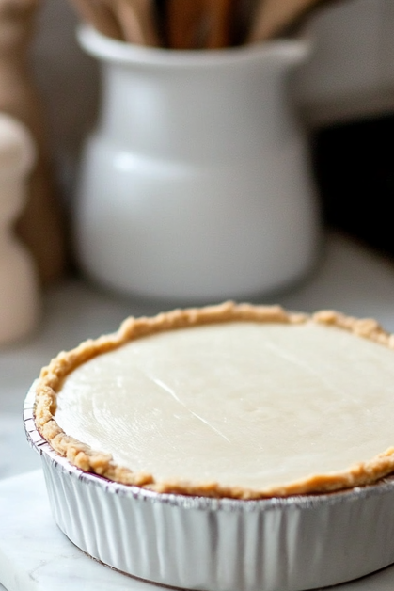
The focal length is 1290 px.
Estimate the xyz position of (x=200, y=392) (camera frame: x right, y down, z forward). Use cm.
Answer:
(0, 5, 68)

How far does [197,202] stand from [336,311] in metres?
0.13

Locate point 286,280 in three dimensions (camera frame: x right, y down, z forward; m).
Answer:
(0.07, -0.01, 0.98)

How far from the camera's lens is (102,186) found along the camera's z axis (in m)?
0.98

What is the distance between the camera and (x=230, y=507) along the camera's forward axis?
570 mm

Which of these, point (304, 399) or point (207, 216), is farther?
point (207, 216)

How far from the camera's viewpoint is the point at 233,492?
0.57 meters

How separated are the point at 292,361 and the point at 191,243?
0.83ft

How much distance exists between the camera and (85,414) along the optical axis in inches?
26.1

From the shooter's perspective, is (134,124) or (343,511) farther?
(134,124)

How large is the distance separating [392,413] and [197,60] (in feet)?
1.14

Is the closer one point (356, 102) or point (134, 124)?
point (134, 124)

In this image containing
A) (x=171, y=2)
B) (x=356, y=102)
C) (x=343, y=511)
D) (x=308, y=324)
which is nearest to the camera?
(x=343, y=511)

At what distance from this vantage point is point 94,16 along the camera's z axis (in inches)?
37.6

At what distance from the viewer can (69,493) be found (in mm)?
621

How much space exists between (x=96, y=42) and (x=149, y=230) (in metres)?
0.14

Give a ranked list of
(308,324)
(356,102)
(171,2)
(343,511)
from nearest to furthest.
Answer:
(343,511), (308,324), (171,2), (356,102)

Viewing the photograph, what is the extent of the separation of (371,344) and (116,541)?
0.20 m

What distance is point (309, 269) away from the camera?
3.30 ft

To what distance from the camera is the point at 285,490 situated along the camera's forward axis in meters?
0.57

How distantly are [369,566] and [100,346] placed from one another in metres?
0.21

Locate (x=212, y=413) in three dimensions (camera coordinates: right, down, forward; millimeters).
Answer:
(8, 61, 661)

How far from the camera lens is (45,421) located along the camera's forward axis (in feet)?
2.11
